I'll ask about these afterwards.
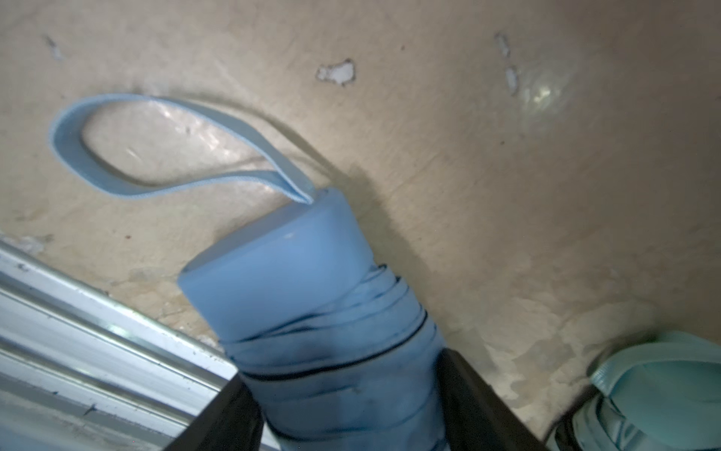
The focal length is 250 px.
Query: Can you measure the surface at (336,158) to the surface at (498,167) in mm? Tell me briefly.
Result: Around 55 millimeters.
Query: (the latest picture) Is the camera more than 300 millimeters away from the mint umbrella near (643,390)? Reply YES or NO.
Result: NO.
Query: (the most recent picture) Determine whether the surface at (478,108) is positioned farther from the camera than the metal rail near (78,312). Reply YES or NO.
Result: NO.
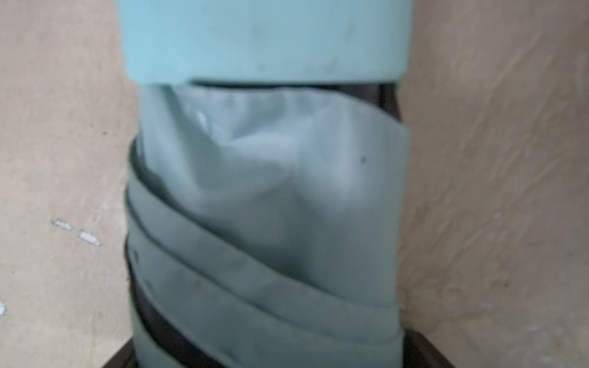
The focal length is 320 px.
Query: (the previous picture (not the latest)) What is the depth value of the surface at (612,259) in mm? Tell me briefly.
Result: It's roughly 104 millimeters from the lens.
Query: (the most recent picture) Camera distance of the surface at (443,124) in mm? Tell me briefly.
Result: Somewhere near 80 millimeters.
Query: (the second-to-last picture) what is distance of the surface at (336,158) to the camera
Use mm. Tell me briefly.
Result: Looks like 81 millimeters.
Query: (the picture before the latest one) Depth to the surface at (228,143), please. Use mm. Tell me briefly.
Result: About 77 millimeters from the camera.
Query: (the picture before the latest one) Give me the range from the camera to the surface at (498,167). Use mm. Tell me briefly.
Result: About 86 millimeters.
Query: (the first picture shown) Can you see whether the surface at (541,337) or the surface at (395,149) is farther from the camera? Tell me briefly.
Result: That would be the surface at (541,337).
